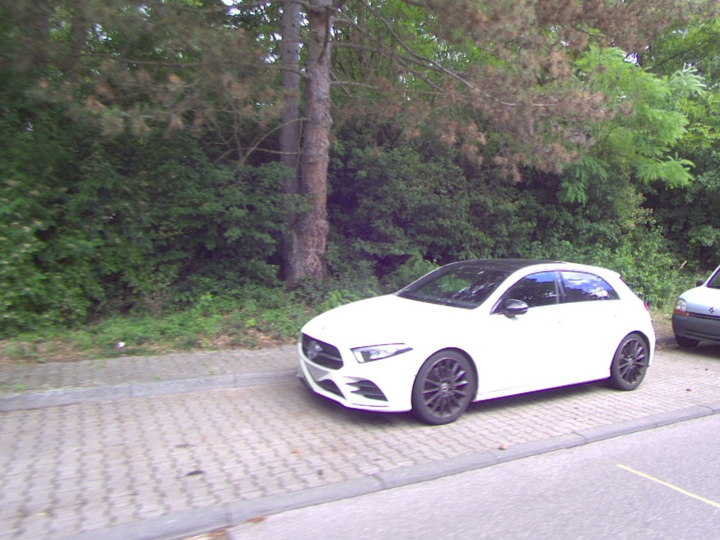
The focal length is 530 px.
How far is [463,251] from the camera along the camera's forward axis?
10696mm

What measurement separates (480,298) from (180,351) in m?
3.89

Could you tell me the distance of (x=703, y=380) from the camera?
252 inches

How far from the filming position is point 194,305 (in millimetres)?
7371

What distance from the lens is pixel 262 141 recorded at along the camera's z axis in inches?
406

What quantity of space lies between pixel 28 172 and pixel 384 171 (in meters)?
5.43

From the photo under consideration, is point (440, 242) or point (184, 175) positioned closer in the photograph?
point (184, 175)

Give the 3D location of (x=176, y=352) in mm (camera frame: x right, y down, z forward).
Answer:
(-2238, 973, 6571)

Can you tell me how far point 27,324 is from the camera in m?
6.81

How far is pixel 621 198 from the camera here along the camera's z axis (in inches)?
455

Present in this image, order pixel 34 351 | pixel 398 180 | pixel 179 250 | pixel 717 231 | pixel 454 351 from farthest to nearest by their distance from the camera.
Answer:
pixel 717 231, pixel 398 180, pixel 179 250, pixel 34 351, pixel 454 351

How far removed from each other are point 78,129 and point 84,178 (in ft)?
3.70

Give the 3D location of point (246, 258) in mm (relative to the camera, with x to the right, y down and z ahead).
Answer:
(-1868, -185, 8812)

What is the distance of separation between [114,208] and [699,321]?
9.07 metres

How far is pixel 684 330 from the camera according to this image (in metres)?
8.51

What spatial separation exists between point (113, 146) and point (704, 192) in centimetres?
1439

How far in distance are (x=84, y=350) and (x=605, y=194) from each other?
10306mm

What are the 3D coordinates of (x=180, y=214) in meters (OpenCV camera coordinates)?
(-2.69, -0.80, 8.03)

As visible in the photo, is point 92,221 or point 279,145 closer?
point 92,221

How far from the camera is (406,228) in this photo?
407 inches

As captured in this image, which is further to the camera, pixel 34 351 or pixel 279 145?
pixel 279 145

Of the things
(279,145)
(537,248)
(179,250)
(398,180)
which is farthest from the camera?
(537,248)

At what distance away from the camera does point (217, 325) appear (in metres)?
7.38
